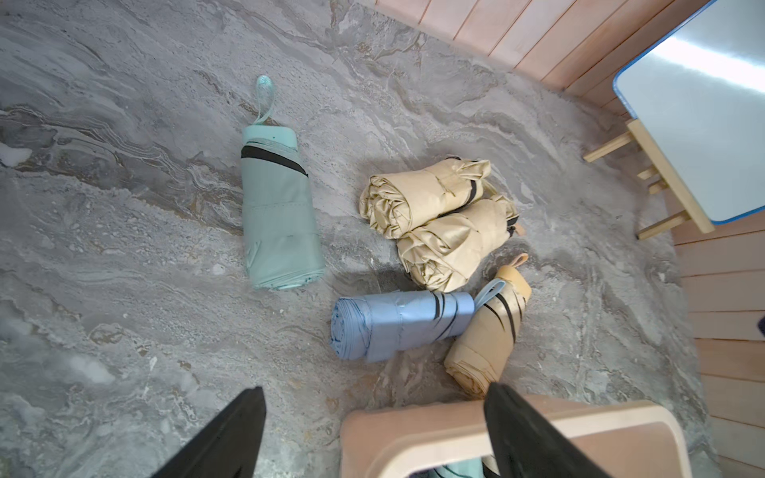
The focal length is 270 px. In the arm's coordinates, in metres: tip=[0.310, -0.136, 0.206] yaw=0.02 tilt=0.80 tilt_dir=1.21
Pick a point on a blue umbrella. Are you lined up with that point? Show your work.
Blue umbrella: at (397, 324)
Spot straight below the gripper: (306, 346)
Offset right in the image ≈ 0.074 m
Offset up in the image ≈ 0.021 m
Image right, in the arm's axes = (cos(yaw), sin(yaw)) = (cos(0.02), sin(0.02)) = (1.000, 0.020)
Image up, in the arm's axes = (-sin(yaw), cos(yaw)) = (-0.020, 1.000)
Move = offset right × image right + offset up × image up = 0.074 × (1.000, 0.020) + 0.021 × (-0.020, 1.000) = (0.074, 0.022) m
Goal = tip + move = (0.310, -0.136) + (0.074, 0.022) = (0.384, -0.114) m
Distance to move = √(0.074² + 0.022²) = 0.077 m
Lined up (within 0.02 m)? 0.077 ≥ 0.02, so no
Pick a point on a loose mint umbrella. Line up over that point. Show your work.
Loose mint umbrella: at (277, 216)
Spot straight below the gripper: (306, 346)
Offset right in the image ≈ -0.038 m
Offset up in the image ≈ 0.112 m
Image right, in the arm's axes = (cos(yaw), sin(yaw)) = (cos(0.02), sin(0.02)) = (1.000, 0.020)
Image up, in the arm's axes = (-sin(yaw), cos(yaw)) = (-0.020, 1.000)
Move = offset right × image right + offset up × image up = -0.038 × (1.000, 0.020) + 0.112 × (-0.020, 1.000) = (-0.040, 0.111) m
Goal = tip + move = (0.310, -0.136) + (-0.040, 0.111) = (0.270, -0.025) m
Distance to move = √((-0.040)² + 0.111²) = 0.118 m
Already lined up (within 0.02 m)? 0.118 ≥ 0.02, so no
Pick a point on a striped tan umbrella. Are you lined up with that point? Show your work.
Striped tan umbrella: at (486, 335)
Spot straight below the gripper: (306, 346)
Offset right in the image ≈ 0.187 m
Offset up in the image ≈ 0.009 m
Image right, in the arm's axes = (cos(yaw), sin(yaw)) = (cos(0.02), sin(0.02)) = (1.000, 0.020)
Image up, in the arm's axes = (-sin(yaw), cos(yaw)) = (-0.020, 1.000)
Move = offset right × image right + offset up × image up = 0.187 × (1.000, 0.020) + 0.009 × (-0.020, 1.000) = (0.187, 0.013) m
Goal = tip + move = (0.310, -0.136) + (0.187, 0.013) = (0.497, -0.123) m
Distance to move = √(0.187² + 0.013²) = 0.187 m
Lined up (within 0.02 m)? 0.187 ≥ 0.02, so no
